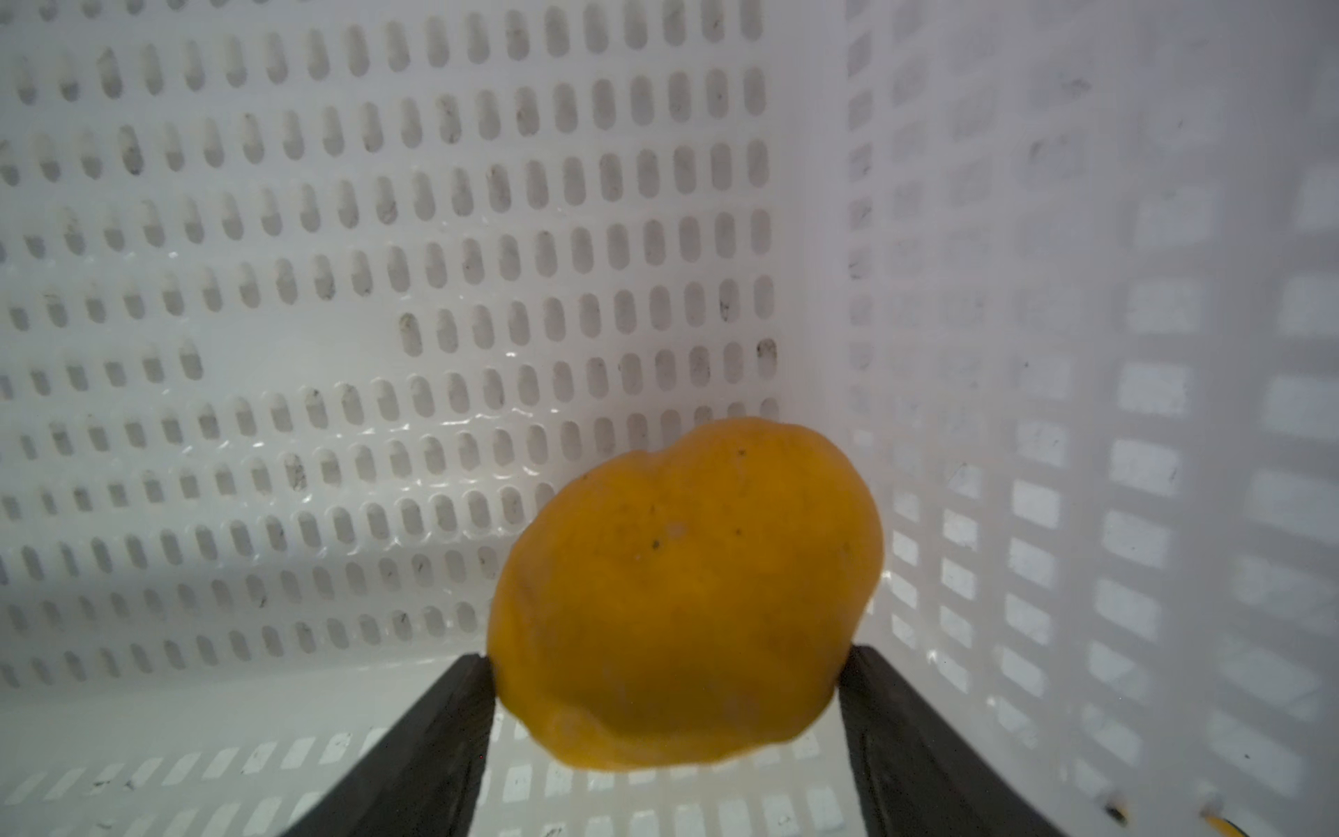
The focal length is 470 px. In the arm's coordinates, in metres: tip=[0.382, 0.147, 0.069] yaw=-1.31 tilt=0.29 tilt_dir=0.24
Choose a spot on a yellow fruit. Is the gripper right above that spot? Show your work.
Yellow fruit: at (688, 580)
Where the gripper would land: (656, 673)
Offset right in the image: about 0.005 m
Offset up in the image: about 0.023 m
Image right, in the arm's axes = (cos(yaw), sin(yaw)) = (cos(-1.31), sin(-1.31)) = (0.258, -0.966)
Image up, in the arm's axes = (-sin(yaw), cos(yaw)) = (0.966, 0.258)
Move = offset right * image right + offset up * image up = 0.005 * (0.258, -0.966) + 0.023 * (0.966, 0.258) = (0.024, 0.001) m
New position = tip + move = (0.382, 0.147) + (0.024, 0.001) = (0.406, 0.148) m
Distance to move = sqrt(0.024^2 + 0.001^2) = 0.024 m
Lined up (within 0.02 m)? 0.024 >= 0.02, so no
